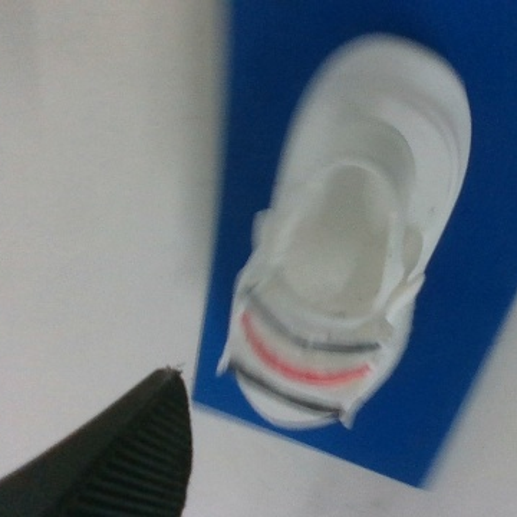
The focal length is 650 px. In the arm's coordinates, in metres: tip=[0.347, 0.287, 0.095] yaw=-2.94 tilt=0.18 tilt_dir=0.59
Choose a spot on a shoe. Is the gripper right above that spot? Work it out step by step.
Shoe: at (354, 246)
Spot straight below the gripper: (409, 269)
Gap right in the image ≈ -0.016 m
Gap up in the image ≈ 0.006 m
Image right, in the arm's axes = (cos(yaw), sin(yaw)) = (cos(-2.94), sin(-2.94)) = (-0.980, -0.200)
Image up, in the arm's axes = (-sin(yaw), cos(yaw)) = (0.200, -0.980)
Move = gap right × image right + gap up × image up = -0.016 × (-0.980, -0.200) + 0.006 × (0.200, -0.980) = (0.017, -0.003) m
New position = tip + move = (0.347, 0.287) + (0.017, -0.003) = (0.364, 0.284) m
Distance to move = √(0.017² + (-0.003)²) = 0.017 m
Lined up (within 0.02 m)? 0.017 < 0.02, so yes
